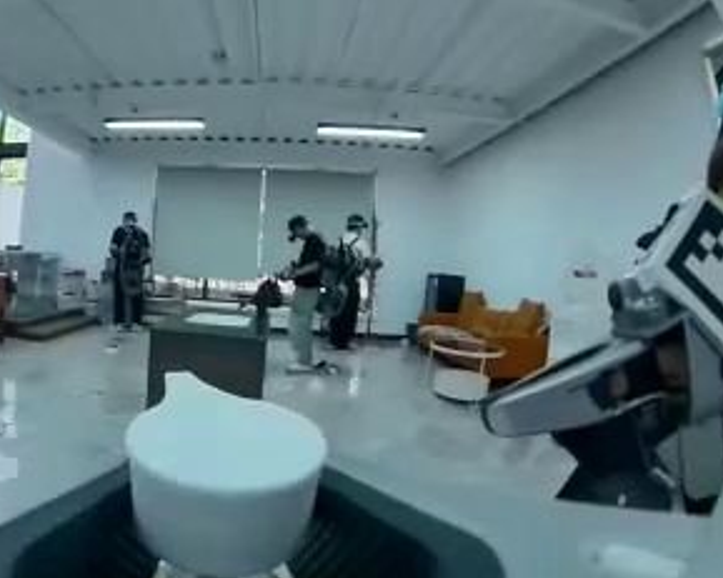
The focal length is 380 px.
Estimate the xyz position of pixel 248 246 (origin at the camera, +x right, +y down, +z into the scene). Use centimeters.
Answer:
(-148.3, -57.7, 491.9)

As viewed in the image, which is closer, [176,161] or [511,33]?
[511,33]

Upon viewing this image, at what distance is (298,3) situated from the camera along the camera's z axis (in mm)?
2353

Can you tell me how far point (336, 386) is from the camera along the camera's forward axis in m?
3.397

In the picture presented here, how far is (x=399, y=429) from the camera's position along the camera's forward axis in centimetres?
261.3

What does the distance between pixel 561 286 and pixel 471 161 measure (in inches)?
107.13

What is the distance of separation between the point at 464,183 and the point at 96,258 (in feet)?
17.823

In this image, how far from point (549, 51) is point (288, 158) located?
132.32 inches

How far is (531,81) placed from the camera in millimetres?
3652

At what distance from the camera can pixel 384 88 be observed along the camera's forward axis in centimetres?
387.7

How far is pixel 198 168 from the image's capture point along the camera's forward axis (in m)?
4.631

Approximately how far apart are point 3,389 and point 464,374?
382.1 centimetres

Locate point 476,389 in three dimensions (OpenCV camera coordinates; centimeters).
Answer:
(100.3, 84.4, 336.2)

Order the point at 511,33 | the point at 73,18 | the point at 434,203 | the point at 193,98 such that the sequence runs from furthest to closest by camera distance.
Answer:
the point at 434,203 > the point at 193,98 > the point at 511,33 > the point at 73,18

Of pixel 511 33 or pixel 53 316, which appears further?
pixel 53 316

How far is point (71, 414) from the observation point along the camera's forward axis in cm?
181.2

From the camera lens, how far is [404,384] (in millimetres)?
3719

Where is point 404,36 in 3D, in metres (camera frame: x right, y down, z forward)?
(0.472, -2.053, 2.888)

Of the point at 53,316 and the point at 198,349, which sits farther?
the point at 53,316

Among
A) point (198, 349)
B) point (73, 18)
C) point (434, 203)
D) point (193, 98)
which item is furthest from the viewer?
point (434, 203)

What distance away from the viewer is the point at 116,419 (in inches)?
76.14

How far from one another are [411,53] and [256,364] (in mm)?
3099

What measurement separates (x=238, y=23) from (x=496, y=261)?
3.935 m
